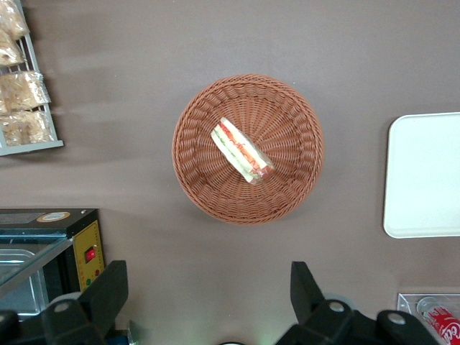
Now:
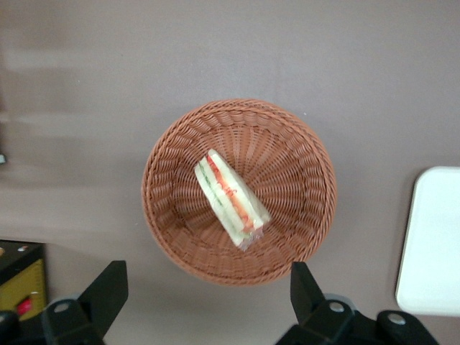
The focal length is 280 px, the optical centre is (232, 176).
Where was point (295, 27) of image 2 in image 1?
[279, 15]
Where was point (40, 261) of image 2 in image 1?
[96, 221]
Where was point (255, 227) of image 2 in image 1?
[261, 167]
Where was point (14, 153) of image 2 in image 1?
[69, 138]
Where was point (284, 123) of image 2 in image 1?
[277, 90]
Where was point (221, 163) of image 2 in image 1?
[231, 126]
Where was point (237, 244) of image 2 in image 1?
[248, 181]
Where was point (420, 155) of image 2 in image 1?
[391, 107]
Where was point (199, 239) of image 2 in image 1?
[219, 192]
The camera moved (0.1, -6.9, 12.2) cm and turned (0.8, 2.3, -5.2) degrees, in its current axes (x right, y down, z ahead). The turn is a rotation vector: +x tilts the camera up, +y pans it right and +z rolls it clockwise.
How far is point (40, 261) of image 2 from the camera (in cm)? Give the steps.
Same point in image 1: (96, 221)
Lens distortion: small
Without the rotation = (96, 221) rotated by (-0.8, -2.3, 5.2) degrees = (78, 213)
Shift in y = 213 − 261 = -48 px
Pixels from centre = 213 − 176 = 37 px
Depth = (focal length × move down − pixels from centre × move ahead) / shift = (280 × (-6.9) − 37 × 12.2) / (-48) = (-1932 − 451.4) / (-48) = -2383.4 / (-48) = 49.7 cm
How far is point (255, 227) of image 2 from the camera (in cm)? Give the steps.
Same point in image 1: (261, 167)
Lens distortion: small
Without the rotation = (261, 167) rotated by (-0.8, -2.3, 5.2) degrees = (250, 173)
Shift in y = 173 − 227 = -54 px
Pixels from centre = 173 − 176 = -3 px
Depth = (focal length × move down − pixels from centre × move ahead) / shift = (280 × (-6.9) − (-3) × 12.2) / (-54) = (-1932 − (-36.6)) / (-54) = -1895.4 / (-54) = 35.1 cm
